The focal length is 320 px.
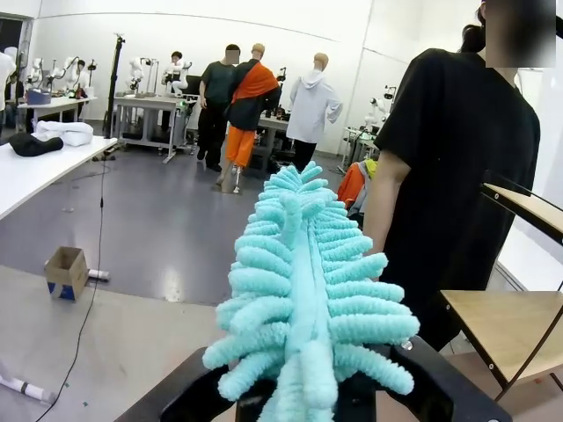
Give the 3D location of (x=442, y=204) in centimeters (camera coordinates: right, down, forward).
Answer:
(32.5, -2.3, 59.3)

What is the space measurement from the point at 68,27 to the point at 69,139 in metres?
5.112

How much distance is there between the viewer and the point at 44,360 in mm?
1119

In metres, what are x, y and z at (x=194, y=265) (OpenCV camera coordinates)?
(-0.599, 0.344, 2.120)

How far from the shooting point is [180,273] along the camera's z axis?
6.604ft

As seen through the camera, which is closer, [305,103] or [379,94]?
[305,103]

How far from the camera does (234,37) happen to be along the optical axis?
473.5 centimetres

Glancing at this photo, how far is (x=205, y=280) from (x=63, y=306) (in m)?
0.923

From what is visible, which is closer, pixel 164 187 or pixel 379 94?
pixel 164 187

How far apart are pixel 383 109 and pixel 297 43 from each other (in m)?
1.895

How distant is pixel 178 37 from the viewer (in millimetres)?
4608

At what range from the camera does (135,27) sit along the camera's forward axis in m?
4.409

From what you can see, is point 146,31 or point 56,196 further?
point 146,31

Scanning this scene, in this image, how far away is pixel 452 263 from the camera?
24.24 inches

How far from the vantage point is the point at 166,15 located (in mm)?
4402

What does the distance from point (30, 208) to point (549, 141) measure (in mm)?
4039

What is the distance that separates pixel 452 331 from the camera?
706mm
